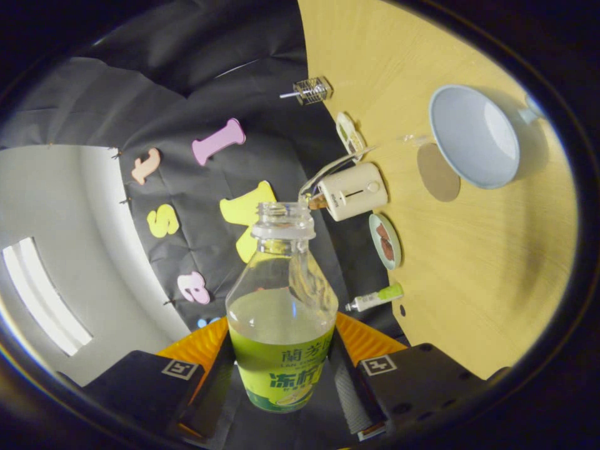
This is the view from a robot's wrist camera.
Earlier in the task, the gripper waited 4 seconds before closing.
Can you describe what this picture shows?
A gripper holds an open clear plastic bottle with a green label, with a wooden table holding a toaster, a bowl and other items beside a dark backdrop with colourful letters.
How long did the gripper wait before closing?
4 seconds
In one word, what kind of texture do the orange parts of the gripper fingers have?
Ridged
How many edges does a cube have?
Twelve edges
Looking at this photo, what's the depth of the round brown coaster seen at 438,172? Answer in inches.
11.4 inches.
